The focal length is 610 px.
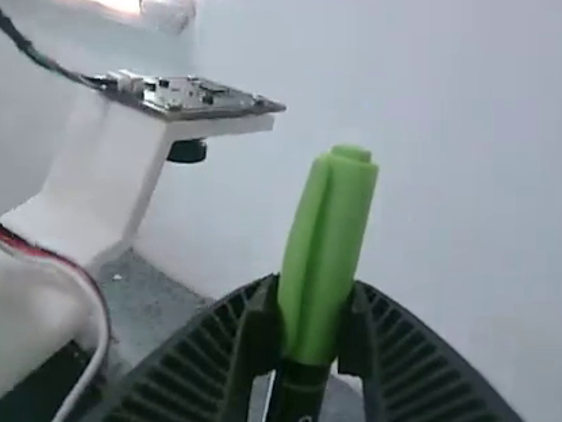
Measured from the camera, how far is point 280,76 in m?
0.501

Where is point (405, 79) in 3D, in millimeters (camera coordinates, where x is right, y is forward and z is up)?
(90, 430, 95)

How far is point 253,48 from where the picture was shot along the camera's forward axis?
0.514 m

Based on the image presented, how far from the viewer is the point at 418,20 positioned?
41.6 cm

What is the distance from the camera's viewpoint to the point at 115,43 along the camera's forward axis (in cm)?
62.3

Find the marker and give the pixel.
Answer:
(326,242)

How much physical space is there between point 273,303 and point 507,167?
31.6 centimetres

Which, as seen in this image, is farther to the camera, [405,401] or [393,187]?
[393,187]

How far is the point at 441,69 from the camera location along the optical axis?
412mm

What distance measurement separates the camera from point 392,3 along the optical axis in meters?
0.426

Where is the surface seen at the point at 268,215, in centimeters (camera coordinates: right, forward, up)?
(-1.1, 53.4, -0.4)

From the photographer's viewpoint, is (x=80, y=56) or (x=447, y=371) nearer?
(x=447, y=371)

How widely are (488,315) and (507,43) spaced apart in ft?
0.619

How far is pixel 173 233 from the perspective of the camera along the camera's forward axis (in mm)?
609

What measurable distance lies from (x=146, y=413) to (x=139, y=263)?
56.6cm

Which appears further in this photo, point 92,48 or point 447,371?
point 92,48

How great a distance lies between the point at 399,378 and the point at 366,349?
0.041 ft

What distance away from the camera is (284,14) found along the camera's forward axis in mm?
488
